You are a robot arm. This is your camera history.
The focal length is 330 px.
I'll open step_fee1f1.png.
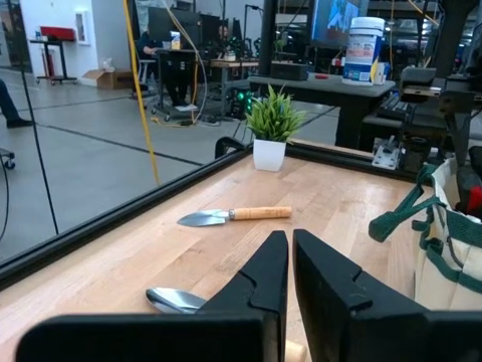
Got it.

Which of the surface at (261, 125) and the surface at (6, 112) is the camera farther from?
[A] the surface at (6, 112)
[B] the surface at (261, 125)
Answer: A
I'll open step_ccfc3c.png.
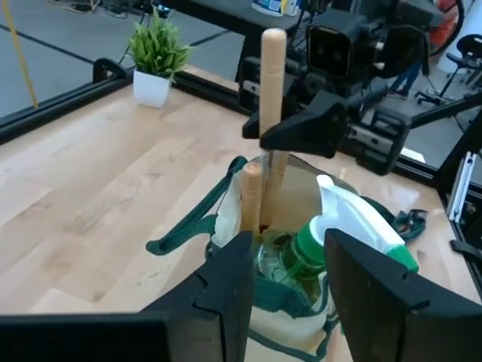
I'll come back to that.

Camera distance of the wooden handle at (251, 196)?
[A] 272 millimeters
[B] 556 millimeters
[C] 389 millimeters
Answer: A
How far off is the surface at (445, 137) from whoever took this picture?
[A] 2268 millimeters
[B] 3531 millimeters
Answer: B
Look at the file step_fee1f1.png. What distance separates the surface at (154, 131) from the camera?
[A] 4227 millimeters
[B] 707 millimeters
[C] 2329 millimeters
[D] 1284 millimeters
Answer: A
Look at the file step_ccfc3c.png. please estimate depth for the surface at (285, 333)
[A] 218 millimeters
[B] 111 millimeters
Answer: A
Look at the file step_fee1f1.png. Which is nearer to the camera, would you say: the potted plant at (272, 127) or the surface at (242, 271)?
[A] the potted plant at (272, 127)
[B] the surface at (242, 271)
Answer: B
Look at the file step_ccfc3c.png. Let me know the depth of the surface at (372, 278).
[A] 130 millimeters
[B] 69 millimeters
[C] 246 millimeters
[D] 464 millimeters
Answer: B
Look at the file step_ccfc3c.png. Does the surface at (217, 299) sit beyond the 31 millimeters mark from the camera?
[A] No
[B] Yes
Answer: B
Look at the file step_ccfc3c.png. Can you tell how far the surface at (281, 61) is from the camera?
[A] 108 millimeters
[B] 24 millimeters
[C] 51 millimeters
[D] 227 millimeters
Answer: D
